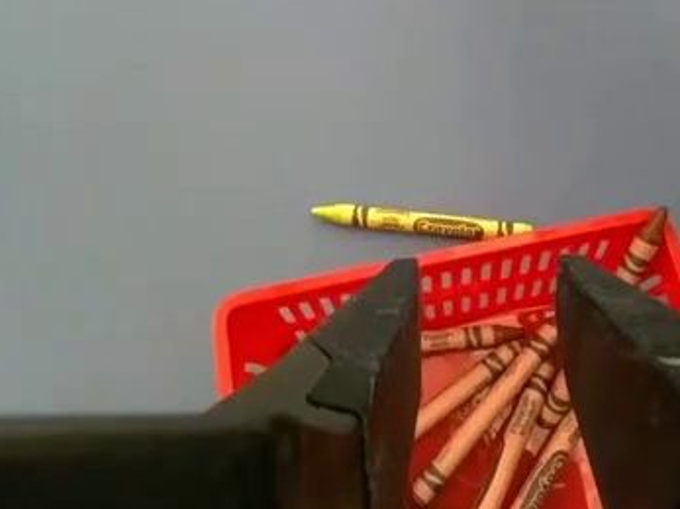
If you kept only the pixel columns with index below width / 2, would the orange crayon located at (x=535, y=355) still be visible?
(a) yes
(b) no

(b) no

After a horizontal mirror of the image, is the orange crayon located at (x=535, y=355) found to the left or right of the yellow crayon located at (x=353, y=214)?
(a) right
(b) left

(b) left

